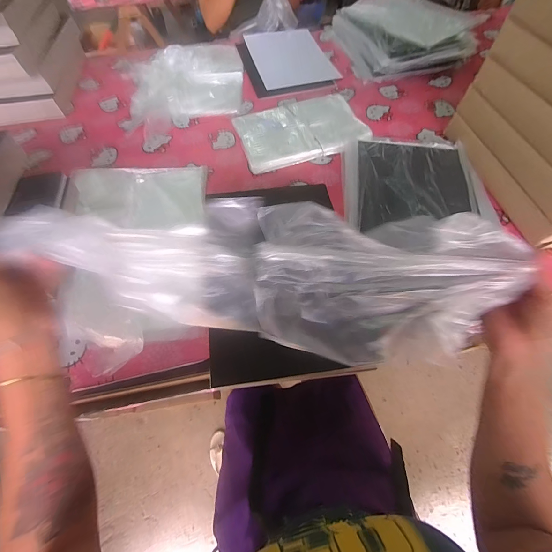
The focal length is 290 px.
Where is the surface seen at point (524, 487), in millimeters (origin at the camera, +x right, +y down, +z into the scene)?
(272, 231, 325)

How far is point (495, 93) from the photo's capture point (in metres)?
0.610

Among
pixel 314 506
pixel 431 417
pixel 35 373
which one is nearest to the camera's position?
pixel 35 373

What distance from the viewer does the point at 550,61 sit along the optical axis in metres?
0.503

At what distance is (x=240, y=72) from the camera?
94.7 centimetres

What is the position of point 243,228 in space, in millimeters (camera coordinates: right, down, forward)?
(-44, -64, 384)

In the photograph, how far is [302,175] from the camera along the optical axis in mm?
706

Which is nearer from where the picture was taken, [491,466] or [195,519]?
[491,466]

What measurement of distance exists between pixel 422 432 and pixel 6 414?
1393 millimetres

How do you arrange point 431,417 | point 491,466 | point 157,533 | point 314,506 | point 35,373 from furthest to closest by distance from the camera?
point 431,417 > point 157,533 > point 314,506 > point 491,466 > point 35,373

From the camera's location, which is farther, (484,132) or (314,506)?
(484,132)

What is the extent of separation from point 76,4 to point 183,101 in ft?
5.041

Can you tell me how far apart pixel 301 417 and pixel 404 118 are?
0.838 metres

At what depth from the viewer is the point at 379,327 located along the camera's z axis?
0.347 metres

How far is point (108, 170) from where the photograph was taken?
2.236ft

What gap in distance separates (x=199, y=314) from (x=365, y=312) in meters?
0.207

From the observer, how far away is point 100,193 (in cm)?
65.4

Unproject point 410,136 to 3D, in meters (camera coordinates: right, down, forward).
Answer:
(0.361, -0.377, 0.769)

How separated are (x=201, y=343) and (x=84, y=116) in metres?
0.844

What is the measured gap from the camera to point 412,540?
0.846ft

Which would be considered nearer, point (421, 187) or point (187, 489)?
point (421, 187)

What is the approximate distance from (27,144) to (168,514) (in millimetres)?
1340

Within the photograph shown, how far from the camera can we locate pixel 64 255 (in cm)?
31.2
